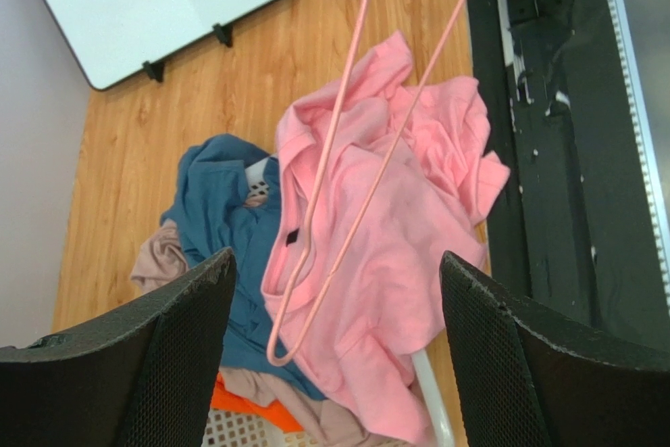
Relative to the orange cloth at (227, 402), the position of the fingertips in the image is higher.
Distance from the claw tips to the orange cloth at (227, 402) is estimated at 404 mm.
